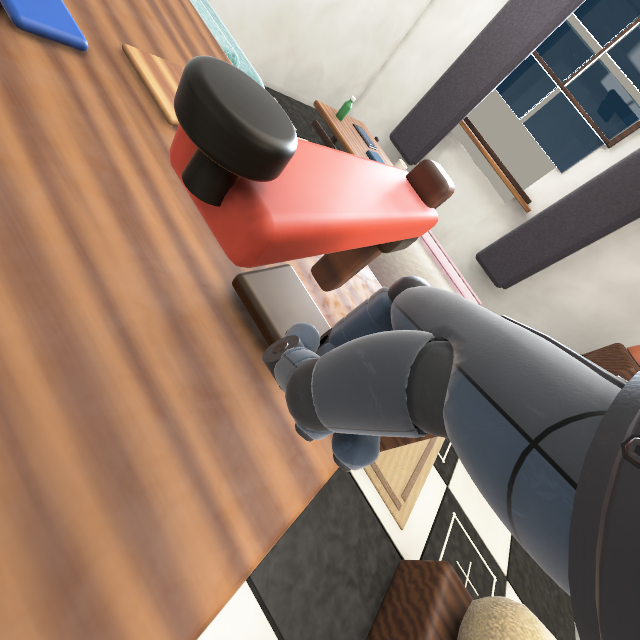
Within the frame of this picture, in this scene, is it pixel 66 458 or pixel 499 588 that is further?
pixel 499 588

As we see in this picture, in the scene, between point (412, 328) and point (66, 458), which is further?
point (66, 458)

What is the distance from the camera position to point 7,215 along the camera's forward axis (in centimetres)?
27.0

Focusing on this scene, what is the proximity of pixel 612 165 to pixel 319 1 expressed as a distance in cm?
276.7

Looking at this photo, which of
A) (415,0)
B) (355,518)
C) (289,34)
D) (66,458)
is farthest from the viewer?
(415,0)

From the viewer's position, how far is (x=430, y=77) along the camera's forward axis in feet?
10.612

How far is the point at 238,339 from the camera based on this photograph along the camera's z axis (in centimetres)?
36.0

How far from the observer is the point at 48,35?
1.282 ft

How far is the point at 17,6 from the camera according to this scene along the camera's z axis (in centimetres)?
36.9

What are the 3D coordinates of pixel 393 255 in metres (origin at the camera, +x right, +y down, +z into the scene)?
(0.276, -0.242, 1.141)

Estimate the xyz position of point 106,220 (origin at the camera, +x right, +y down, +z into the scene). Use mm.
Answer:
(-230, -107, 327)

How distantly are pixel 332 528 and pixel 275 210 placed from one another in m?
1.325

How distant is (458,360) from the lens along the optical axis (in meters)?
0.065

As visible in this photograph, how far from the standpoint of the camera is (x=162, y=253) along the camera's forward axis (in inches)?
13.84

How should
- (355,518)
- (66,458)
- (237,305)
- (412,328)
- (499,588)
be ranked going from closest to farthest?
(412,328) → (66,458) → (237,305) → (355,518) → (499,588)

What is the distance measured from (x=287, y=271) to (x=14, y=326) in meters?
0.275

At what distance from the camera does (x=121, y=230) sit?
33.3 centimetres

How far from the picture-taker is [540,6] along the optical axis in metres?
2.506

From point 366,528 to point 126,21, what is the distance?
5.341 ft

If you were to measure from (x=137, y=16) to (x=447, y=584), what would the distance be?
1.751 meters

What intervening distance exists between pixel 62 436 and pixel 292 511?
20.9 centimetres

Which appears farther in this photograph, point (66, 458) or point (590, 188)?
point (590, 188)

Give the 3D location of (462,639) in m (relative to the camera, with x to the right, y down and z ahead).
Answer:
(0.421, 0.943, 0.898)
